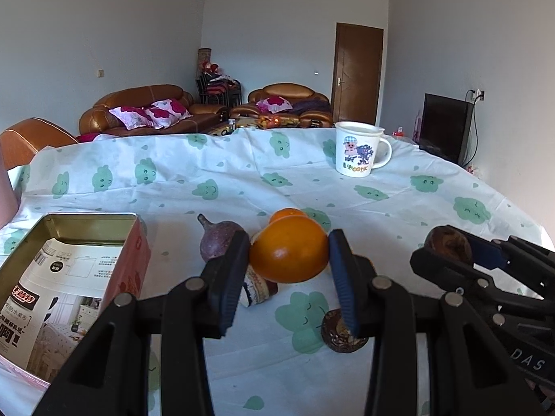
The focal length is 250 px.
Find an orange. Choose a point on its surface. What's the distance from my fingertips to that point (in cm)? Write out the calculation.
Where the fingertips would meet: at (288, 238), depth ~ 13.1 cm
Orange: at (290, 250), depth ~ 10.8 cm
Forward = object depth - fingertip depth = 10.8 - 13.1 = -2.3 cm
Right of the fingertips ~ 0.1 cm
Down from the fingertips ~ 0.0 cm
Straight-line distance = sqrt(forward**2 + right**2 + down**2) = sqrt((-2.3)**2 + 0.1**2 + 0.0**2) = 2.3 cm
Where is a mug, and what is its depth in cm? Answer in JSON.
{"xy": [357, 139], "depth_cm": 45.0}
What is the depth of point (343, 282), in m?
0.085
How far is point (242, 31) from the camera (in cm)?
408.2
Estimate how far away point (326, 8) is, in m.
3.770
